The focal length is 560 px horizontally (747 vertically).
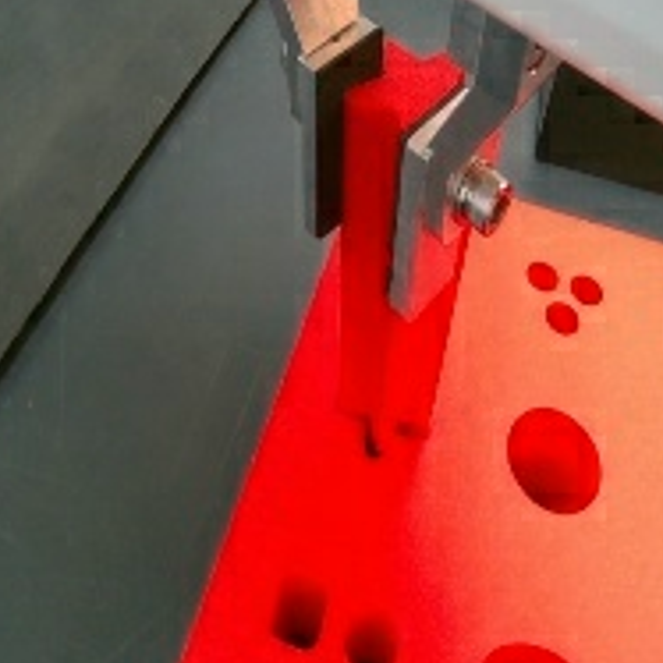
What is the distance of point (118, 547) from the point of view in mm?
240

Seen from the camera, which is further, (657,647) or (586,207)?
(586,207)

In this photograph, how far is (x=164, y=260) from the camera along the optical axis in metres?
0.328

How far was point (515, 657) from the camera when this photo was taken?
179 millimetres

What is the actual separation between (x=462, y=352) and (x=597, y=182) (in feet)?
0.673

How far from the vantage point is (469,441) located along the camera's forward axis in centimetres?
21.2

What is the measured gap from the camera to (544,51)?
9.7cm

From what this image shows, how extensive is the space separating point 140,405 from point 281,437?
0.101m

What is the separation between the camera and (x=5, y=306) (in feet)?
0.944

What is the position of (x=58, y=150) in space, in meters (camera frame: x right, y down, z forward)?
(-0.158, -0.078, 0.324)

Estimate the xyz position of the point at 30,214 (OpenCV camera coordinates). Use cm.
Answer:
(-16.5, -4.8, 30.5)

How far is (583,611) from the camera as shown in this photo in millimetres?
179

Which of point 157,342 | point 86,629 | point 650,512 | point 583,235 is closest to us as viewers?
point 650,512

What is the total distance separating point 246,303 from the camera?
313 millimetres

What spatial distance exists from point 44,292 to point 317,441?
0.185 meters

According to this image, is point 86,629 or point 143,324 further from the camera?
point 143,324

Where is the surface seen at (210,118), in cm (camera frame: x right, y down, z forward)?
(-8.6, -11.3, 40.0)

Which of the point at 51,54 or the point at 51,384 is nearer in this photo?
the point at 51,384

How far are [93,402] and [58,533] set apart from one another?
0.053m

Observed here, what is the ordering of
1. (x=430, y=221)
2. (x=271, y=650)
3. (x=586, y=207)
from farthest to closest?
(x=586, y=207), (x=271, y=650), (x=430, y=221)

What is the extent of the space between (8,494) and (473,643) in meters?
0.209

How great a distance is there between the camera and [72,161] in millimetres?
330

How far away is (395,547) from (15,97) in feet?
0.903
